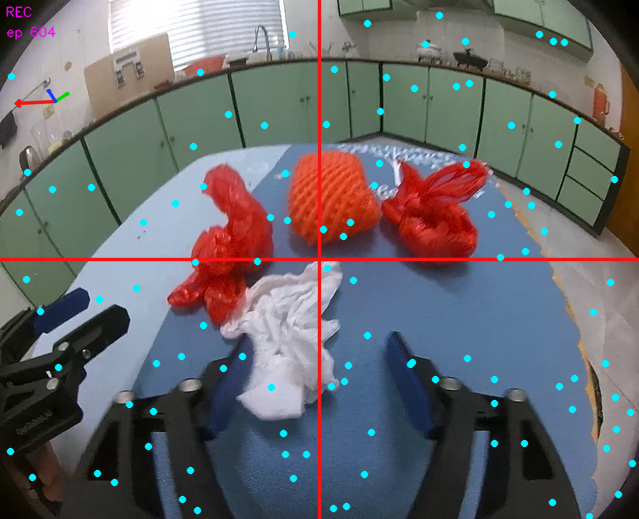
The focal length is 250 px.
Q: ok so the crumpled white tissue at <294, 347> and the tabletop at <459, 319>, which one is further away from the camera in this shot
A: the tabletop
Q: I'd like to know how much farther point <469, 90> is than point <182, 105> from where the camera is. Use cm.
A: roughly 22.7 centimetres
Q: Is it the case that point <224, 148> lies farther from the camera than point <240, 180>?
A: yes
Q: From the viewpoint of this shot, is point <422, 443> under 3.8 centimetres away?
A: no
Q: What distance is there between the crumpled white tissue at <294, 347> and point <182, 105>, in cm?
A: roughly 141.2 centimetres
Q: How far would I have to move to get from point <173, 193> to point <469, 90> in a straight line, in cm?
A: roughly 195.1 centimetres
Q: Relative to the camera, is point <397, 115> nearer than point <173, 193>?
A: no
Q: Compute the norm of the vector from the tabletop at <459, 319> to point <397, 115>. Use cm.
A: roughly 224.8 centimetres
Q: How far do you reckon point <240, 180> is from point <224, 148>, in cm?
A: roughly 136.8 centimetres
